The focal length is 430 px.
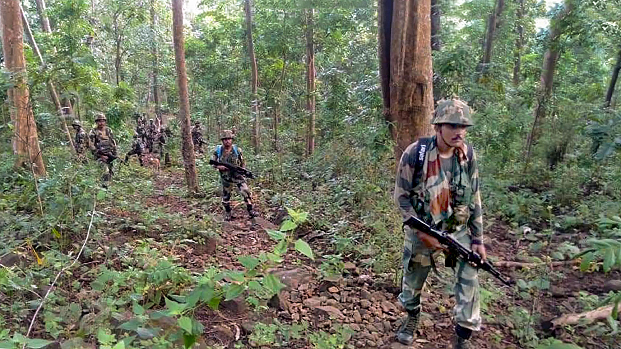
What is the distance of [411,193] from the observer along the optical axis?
322cm

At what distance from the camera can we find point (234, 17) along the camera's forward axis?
685 inches

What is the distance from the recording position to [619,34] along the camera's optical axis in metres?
8.84

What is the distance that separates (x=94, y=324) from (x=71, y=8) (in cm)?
1187

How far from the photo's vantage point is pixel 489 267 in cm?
305

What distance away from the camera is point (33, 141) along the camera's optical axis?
731cm

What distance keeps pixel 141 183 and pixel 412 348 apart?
312 inches

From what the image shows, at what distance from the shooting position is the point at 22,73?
573 centimetres

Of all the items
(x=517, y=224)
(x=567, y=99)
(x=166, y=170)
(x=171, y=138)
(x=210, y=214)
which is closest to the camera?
(x=517, y=224)

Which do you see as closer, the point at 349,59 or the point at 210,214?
the point at 210,214

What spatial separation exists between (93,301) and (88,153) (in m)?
6.59

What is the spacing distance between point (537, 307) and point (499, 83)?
6.57m

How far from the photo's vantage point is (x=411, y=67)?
5.36 metres

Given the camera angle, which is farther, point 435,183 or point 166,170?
point 166,170

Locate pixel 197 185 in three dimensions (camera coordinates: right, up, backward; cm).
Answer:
(-251, -24, -948)

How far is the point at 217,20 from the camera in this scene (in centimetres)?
1662

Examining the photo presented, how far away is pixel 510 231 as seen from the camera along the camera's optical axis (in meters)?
6.39

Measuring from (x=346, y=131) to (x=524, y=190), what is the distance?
4261mm

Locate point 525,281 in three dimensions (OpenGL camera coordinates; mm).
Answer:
(2275, -1134, -4523)

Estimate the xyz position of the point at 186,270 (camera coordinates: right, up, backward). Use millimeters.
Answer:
(-1253, -967, -4305)

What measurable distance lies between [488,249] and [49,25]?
53.8 feet

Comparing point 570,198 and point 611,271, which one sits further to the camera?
point 570,198

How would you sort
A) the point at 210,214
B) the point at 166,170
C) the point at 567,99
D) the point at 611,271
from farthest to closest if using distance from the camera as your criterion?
the point at 166,170
the point at 567,99
the point at 210,214
the point at 611,271
